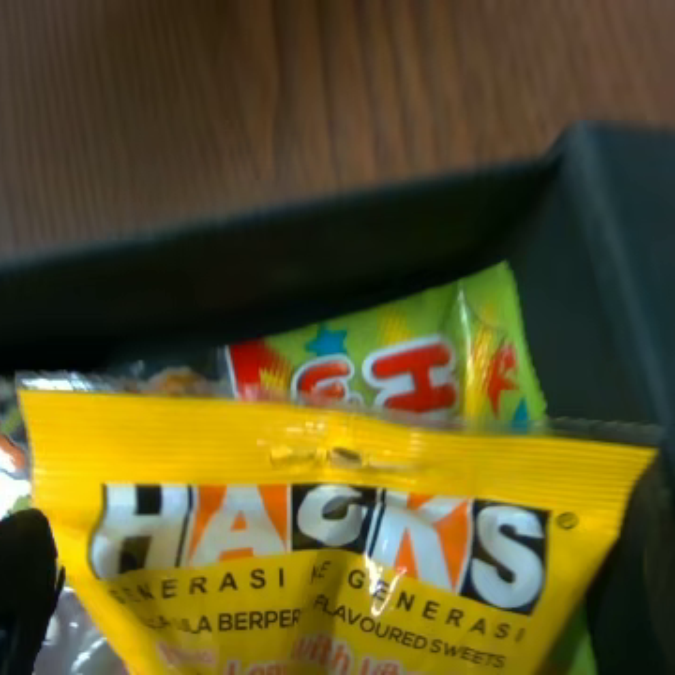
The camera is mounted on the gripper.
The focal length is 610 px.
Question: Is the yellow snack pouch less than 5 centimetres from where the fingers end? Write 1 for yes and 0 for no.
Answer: 1

